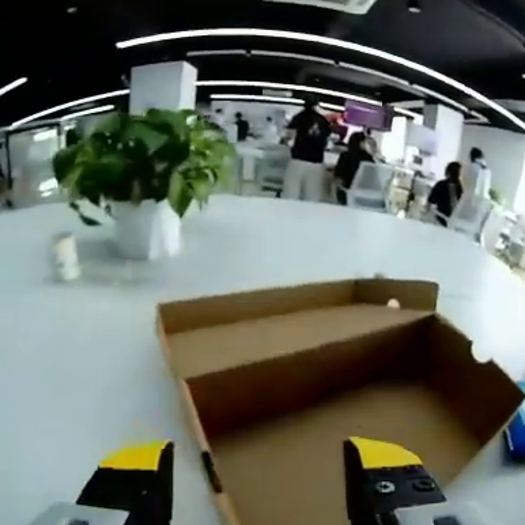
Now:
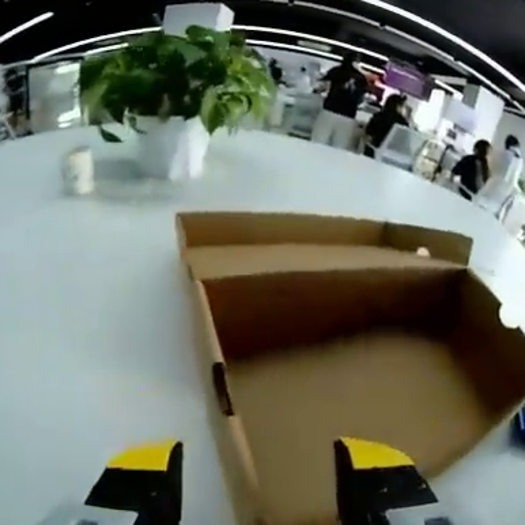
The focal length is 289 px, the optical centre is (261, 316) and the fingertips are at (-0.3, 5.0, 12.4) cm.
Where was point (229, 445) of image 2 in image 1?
[221, 517]
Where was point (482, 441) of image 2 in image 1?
[465, 469]
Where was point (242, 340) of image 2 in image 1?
[229, 417]
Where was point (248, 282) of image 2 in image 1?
[228, 375]
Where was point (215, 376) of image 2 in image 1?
[204, 460]
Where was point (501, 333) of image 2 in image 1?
[475, 368]
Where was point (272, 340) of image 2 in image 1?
[257, 417]
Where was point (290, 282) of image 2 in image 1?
[267, 360]
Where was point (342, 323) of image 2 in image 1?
[322, 386]
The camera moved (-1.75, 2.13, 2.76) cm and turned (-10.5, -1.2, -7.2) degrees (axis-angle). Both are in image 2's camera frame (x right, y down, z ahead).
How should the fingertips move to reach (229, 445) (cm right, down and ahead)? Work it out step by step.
Match in image 1: (221, 517)
Lens distortion: too large to triangulate
Depth ≈ 11.9 cm
Right of the camera ≈ -1.4 cm
Down from the camera ≈ 5.7 cm
From the fingertips = (right, down, depth) − fingertips = (-1.4, 5.7, 11.9) − (-0.3, 5.0, 12.4) = (-1.1, 0.7, -0.5) cm
If I closed now, would that point be between the fingertips? yes
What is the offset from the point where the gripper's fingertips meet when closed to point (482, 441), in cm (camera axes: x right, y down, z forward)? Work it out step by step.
Match in image 1: (465, 469)
Lens distortion: too large to triangulate
Depth ≈ 21.2 cm
Right of the camera ≈ 22.9 cm
Down from the camera ≈ 12.9 cm
From the fingertips = (right, down, depth) − fingertips = (22.9, 12.9, 21.2) − (-0.3, 5.0, 12.4) = (23.2, 7.9, 8.8) cm
If I closed now, would that point be between the fingertips? no
